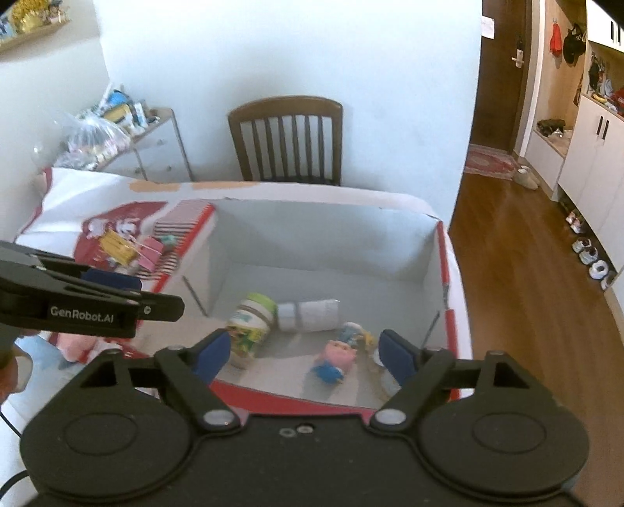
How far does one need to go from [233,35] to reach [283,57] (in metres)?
0.227

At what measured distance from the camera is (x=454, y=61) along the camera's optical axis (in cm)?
75.6

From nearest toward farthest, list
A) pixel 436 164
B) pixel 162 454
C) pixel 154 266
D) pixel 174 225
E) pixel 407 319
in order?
pixel 162 454 < pixel 407 319 < pixel 154 266 < pixel 174 225 < pixel 436 164

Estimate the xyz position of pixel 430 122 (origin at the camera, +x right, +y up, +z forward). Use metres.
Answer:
(0.485, 0.563, 0.965)

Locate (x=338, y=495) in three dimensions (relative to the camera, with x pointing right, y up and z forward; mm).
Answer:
(5, -38, 37)

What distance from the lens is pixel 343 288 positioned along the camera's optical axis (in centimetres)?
37.3

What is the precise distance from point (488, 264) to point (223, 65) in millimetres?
1602

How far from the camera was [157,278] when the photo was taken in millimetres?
410

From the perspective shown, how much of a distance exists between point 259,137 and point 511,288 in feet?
4.690

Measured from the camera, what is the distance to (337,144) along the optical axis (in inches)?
42.24

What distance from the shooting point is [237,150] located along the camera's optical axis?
1.113 meters

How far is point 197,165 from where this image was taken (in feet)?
4.264

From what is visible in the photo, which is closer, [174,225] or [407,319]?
[407,319]

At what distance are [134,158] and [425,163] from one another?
3.873 feet

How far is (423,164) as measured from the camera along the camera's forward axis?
1.107 metres

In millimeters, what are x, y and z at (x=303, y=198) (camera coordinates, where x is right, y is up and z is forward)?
(-6, 124, 521)

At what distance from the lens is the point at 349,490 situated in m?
0.038

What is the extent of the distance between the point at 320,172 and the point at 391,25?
0.690 meters

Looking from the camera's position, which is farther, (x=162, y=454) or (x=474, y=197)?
(x=474, y=197)

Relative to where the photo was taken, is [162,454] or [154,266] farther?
[154,266]

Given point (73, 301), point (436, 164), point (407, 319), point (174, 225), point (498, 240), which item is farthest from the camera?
point (498, 240)

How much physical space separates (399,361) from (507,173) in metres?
2.634

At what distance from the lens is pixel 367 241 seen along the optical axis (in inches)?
13.44
